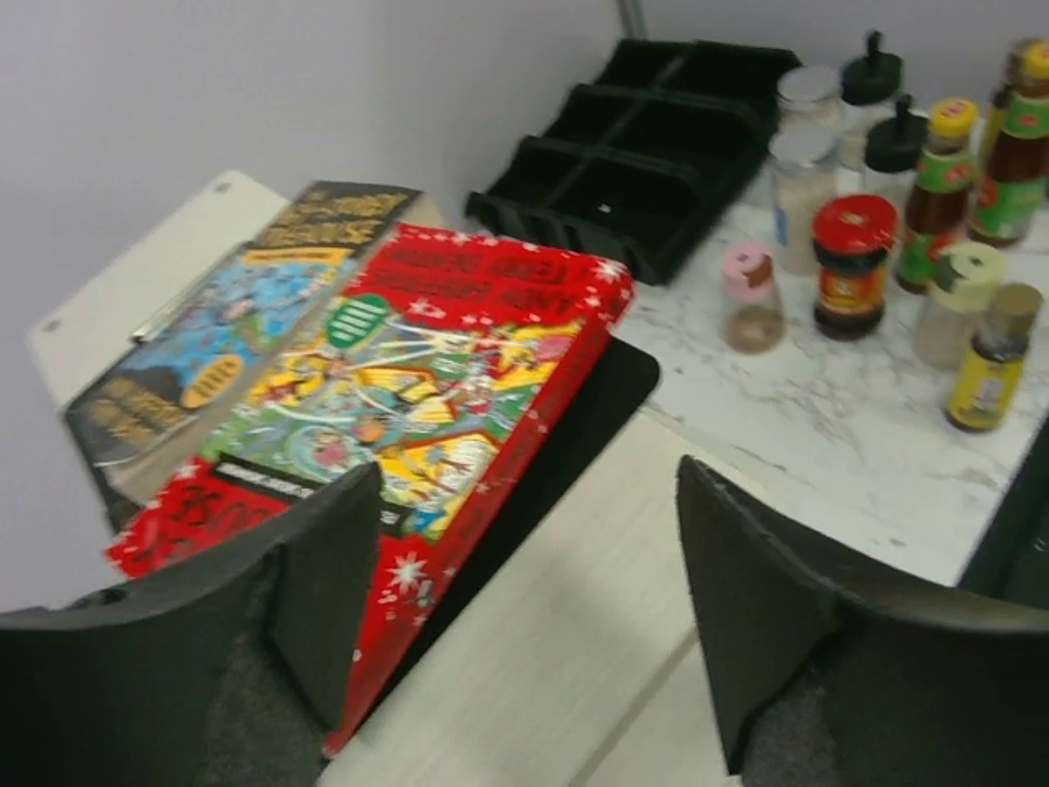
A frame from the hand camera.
Prompt: Along whichever side is longest, how long is the red-capped jar @ <854, 228>?
Response: A ruler laid along the red-capped jar @ <854, 228> would read about 13.8 cm.

Prompt: What's the 3D distance the red-capped jar @ <854, 228> to the bottle @ <938, 204>?
Response: Going straight from the red-capped jar @ <854, 228> to the bottle @ <938, 204> covers 8.3 cm.

